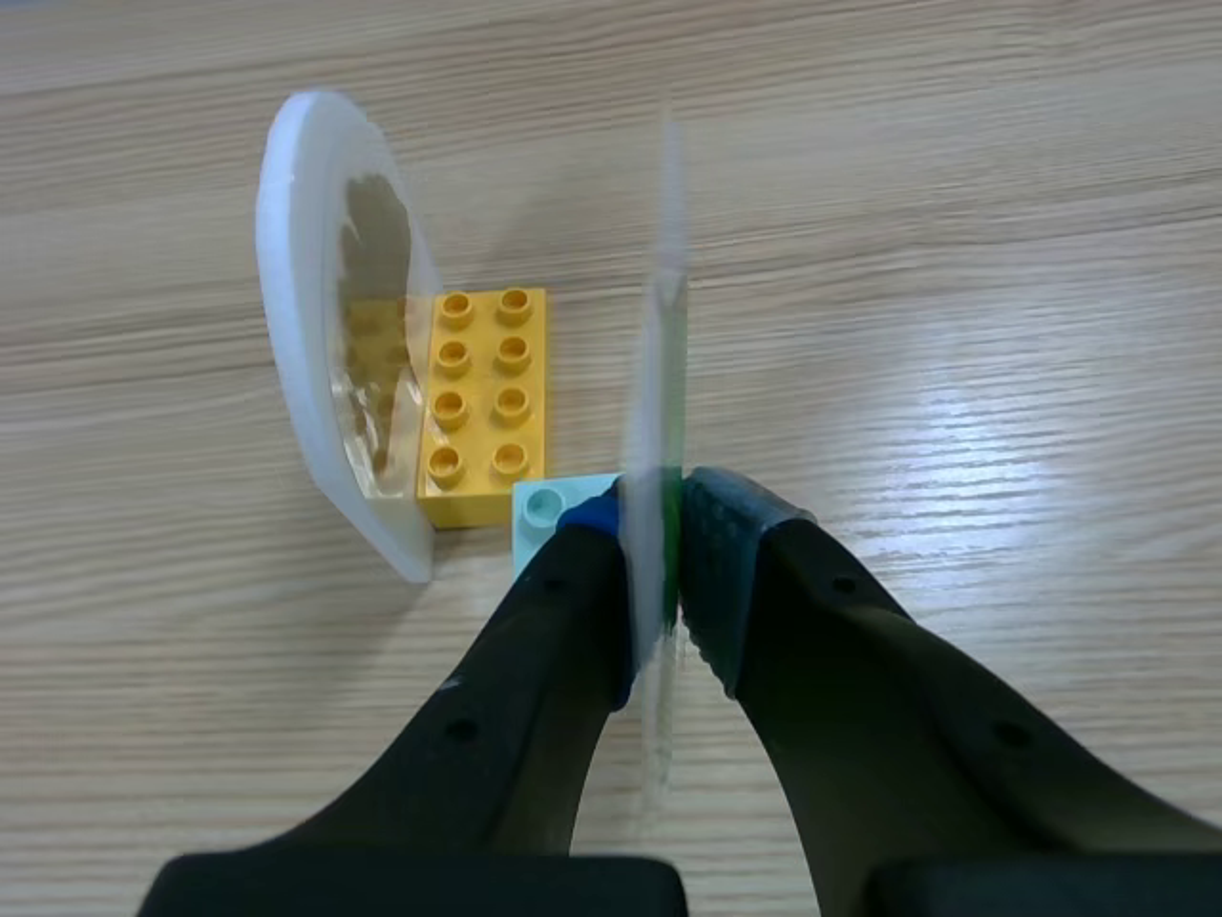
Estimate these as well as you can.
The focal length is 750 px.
The span of the yellow brick at pixel [480, 405] along its longest direction is 2.6 inches.
The width of the yellow brick at pixel [480, 405] is 1.2 inches.
Relative to the camera, the yellow brick at pixel [480, 405] sits at a depth of 7.6 inches.
In camera coordinates, the brown leaf card at pixel [359, 287] has a depth of 5.8 inches.
